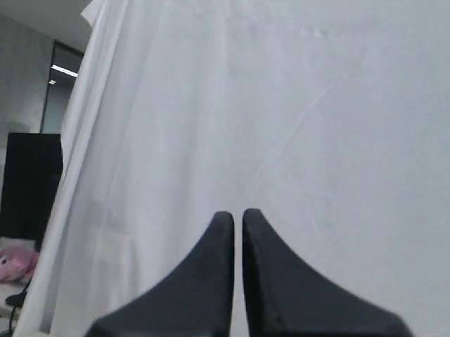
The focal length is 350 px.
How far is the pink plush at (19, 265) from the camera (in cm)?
117.7
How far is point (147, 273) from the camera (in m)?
0.816
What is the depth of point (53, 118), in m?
3.847
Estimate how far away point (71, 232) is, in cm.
89.3
